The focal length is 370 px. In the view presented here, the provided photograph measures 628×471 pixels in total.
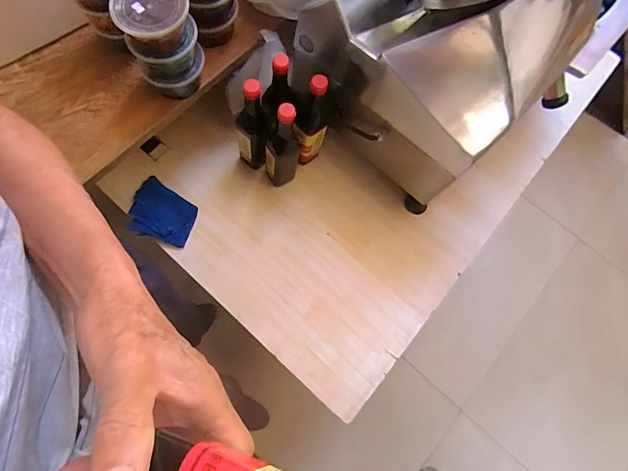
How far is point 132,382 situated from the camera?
0.167 meters

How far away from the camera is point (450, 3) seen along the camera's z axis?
51.6 cm

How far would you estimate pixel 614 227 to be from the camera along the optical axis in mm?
1773

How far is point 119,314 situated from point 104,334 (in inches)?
0.63

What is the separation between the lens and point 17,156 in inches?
10.58

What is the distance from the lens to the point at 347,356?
2.548 feet

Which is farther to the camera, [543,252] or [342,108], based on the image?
[543,252]

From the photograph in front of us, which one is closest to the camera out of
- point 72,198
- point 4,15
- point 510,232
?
point 72,198

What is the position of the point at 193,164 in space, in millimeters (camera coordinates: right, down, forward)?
(-286, -167, 841)

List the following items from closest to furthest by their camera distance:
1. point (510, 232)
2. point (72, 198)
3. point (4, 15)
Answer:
point (72, 198)
point (4, 15)
point (510, 232)

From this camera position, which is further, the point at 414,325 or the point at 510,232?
the point at 510,232

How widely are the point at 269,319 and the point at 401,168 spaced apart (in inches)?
16.52

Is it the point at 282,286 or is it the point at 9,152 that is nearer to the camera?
the point at 9,152

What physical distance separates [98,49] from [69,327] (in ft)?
2.017

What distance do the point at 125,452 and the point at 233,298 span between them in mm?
648

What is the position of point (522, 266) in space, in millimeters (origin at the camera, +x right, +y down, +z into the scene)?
(739, 107, 1446)

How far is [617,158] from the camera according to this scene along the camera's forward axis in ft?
5.823

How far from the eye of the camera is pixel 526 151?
0.928 m

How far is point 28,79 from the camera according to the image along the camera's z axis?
636 mm

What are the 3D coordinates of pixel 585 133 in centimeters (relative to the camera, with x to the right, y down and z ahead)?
(120.6, -46.3, 180.7)

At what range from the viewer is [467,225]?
2.895 feet

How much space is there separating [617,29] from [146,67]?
89.0cm

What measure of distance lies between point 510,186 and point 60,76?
988 mm
